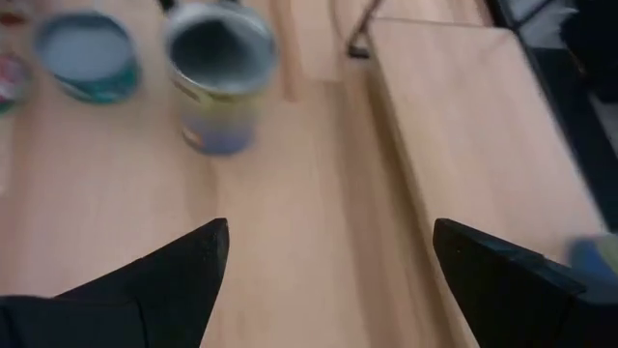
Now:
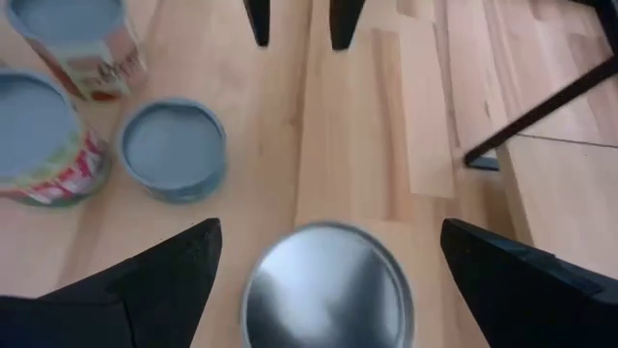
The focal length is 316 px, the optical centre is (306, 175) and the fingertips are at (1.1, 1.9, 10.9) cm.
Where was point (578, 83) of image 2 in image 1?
out of view
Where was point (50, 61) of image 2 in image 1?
out of view
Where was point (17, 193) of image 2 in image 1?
out of view
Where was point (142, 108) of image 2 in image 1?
[50, 18]
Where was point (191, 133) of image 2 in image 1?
[101, 39]
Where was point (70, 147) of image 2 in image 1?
out of view
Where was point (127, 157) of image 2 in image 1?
[46, 58]
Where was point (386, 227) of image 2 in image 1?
[286, 105]
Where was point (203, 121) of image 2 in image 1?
[110, 28]
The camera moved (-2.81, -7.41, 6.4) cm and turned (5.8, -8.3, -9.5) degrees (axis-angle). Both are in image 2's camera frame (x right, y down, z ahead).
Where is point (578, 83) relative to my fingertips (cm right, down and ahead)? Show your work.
In image 1: out of view, so can't triangulate
Depth ≈ 18.5 cm
Right of the camera ≈ 16.2 cm
Down from the camera ≈ -5.5 cm
Offset = (right, down, depth) - fingertips = (16.2, -5.5, 18.5) - (1.1, 1.9, 10.9) = (15.1, -7.4, 7.6) cm
Between the fingers? no
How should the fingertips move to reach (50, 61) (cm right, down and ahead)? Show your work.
In image 1: out of view, so can't triangulate
Depth ≈ 19.4 cm
Right of the camera ≈ -16.0 cm
Down from the camera ≈ -7.1 cm
Offset = (right, down, depth) - fingertips = (-16.0, -7.1, 19.4) - (1.1, 1.9, 10.9) = (-17.1, -9.0, 8.5) cm
Between the fingers? no
